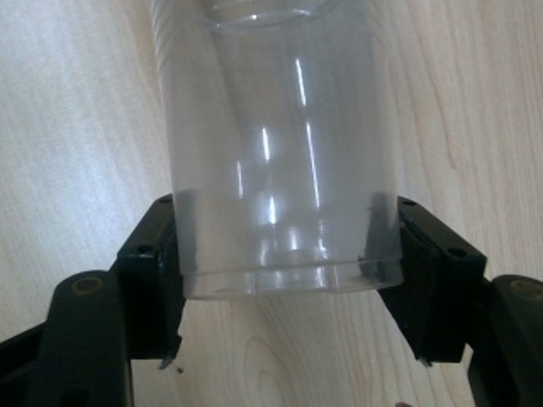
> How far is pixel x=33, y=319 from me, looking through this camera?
About 7 inches.
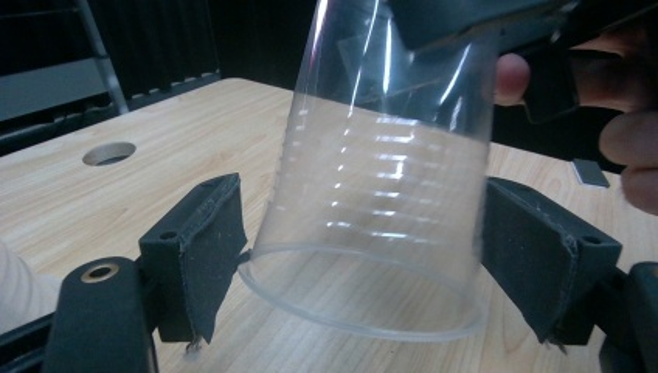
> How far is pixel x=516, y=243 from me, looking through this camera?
About 3 inches.
